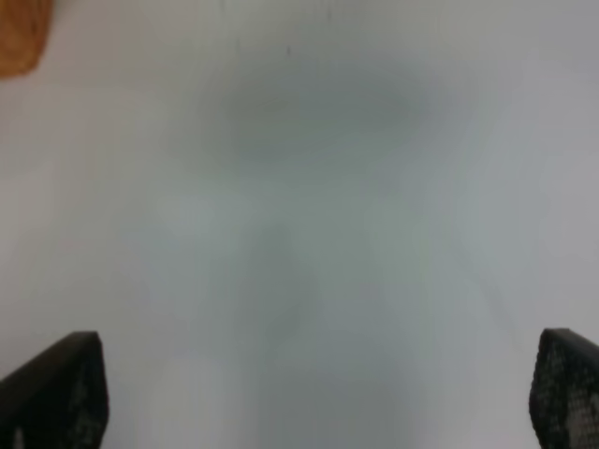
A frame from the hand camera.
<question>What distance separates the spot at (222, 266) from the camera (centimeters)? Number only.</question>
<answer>35.0</answer>
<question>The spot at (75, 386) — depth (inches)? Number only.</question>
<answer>4.1</answer>
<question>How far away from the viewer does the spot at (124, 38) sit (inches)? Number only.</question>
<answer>16.0</answer>
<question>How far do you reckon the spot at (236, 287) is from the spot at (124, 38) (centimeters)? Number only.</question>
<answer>20.2</answer>
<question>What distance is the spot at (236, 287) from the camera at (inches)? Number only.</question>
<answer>13.6</answer>
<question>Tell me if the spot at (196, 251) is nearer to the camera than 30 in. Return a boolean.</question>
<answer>true</answer>
